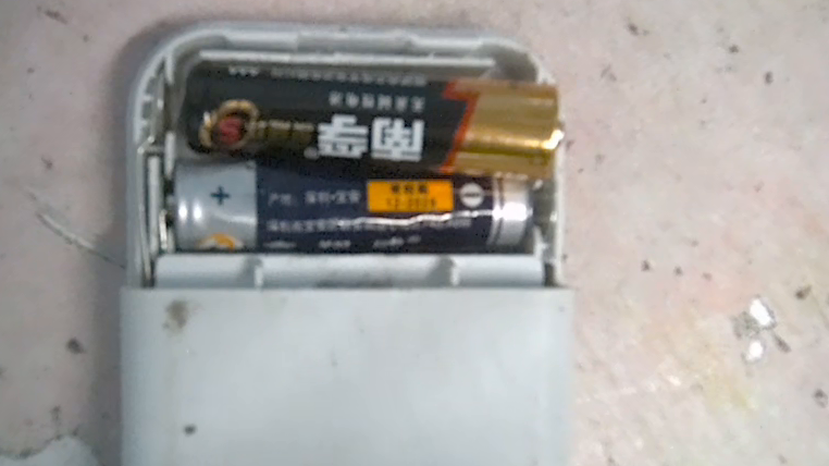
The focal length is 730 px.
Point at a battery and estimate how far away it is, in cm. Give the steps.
Location: (240, 204)
Opposite edges: (172, 205), (532, 210)
Span in pixels = sqrt((532 - 172)^2 + (210 - 205)^2) = 360 px
Real span ≈ 4.4 cm
Depth = focal length * real span / span in pixels = 730 * 4.4 / 360 = 8.9 cm
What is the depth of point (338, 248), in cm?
8.9
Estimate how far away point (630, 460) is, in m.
0.104
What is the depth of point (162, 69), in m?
0.093
